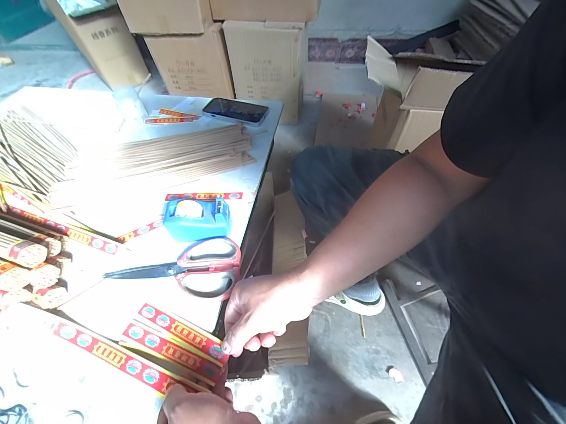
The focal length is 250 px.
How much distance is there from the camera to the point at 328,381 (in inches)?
26.21

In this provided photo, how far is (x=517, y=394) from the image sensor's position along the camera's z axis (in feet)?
0.94

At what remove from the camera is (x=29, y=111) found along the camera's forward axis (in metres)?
0.69

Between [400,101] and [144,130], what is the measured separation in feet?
2.21

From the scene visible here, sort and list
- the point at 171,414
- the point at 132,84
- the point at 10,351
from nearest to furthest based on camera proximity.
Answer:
the point at 171,414 → the point at 10,351 → the point at 132,84

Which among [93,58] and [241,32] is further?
[93,58]

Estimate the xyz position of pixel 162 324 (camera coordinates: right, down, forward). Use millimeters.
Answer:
(-165, 155, 350)

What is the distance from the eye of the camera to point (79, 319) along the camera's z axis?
0.36 meters

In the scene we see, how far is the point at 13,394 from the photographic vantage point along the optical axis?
12.16 inches

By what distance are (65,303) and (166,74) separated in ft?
3.73

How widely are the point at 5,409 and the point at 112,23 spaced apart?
173.0 centimetres

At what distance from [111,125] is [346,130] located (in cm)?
103.4

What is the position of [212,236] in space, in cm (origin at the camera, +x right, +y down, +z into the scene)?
(-11.8, 4.2, 42.6)

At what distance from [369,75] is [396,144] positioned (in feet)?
0.70

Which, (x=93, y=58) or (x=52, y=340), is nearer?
(x=52, y=340)

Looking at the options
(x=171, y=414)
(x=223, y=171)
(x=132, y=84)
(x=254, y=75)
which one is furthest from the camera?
(x=132, y=84)

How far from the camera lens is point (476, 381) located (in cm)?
31.5

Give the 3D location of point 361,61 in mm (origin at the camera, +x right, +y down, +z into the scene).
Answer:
(510, -972, 1649)

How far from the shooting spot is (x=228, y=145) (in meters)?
0.53

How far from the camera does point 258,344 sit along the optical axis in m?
0.32

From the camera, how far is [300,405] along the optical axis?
639 mm

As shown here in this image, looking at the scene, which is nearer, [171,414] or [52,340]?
[171,414]

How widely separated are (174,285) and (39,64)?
8.274 ft
